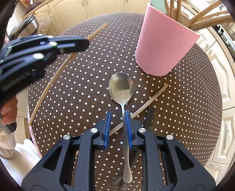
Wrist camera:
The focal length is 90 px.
- Camera distance of the metal spoon at pixel 121,86?
A) 87 mm
B) 152 mm
C) 50 mm
D) 266 mm
- B
- Estimate, in the real 3D scene, the distance from the spot at 72,160 to the metal spoon at pixel 121,86.
A) 127 mm
B) 58 mm
- A
- Straight-line distance, the spot at 165,98 to the spot at 58,60?
A) 242 mm
B) 506 mm
C) 1058 mm
- A
- At what distance from the camera does the spot at 131,102 appear?
A) 149 mm
B) 312 mm
- A
